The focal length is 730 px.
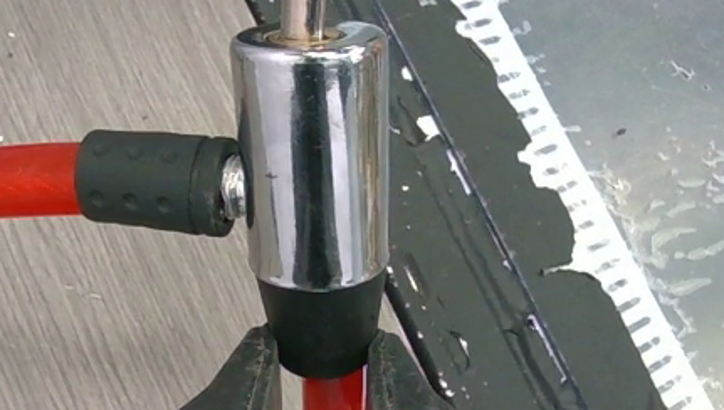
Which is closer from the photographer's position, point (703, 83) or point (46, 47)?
point (46, 47)

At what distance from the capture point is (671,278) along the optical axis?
0.377 meters

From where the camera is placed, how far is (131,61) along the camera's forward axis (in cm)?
32.8

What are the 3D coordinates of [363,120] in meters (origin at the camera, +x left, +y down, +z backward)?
(0.000, -0.013, -0.110)

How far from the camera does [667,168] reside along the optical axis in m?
0.400

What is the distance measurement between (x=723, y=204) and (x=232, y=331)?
0.909 feet

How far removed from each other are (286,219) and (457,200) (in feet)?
0.818

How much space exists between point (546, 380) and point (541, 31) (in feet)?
0.619

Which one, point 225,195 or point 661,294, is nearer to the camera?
point 225,195

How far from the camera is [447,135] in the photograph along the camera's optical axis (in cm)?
36.4

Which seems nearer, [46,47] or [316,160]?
[316,160]

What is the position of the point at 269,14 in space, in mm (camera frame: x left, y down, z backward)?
(45, -92, -359)

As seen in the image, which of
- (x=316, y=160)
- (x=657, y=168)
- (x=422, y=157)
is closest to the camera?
(x=316, y=160)

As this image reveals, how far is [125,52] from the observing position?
1.079 ft

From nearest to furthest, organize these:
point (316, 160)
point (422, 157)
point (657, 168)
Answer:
1. point (316, 160)
2. point (422, 157)
3. point (657, 168)

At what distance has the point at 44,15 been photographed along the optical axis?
0.323 metres

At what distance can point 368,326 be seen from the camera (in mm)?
128

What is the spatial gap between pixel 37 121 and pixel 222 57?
0.088 m

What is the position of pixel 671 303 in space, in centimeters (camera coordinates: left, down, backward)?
(-15.7, 5.0, -37.1)

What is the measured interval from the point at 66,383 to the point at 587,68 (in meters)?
0.308

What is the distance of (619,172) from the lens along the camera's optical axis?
1.276 feet

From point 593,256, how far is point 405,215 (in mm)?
100

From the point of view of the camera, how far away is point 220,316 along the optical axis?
302mm
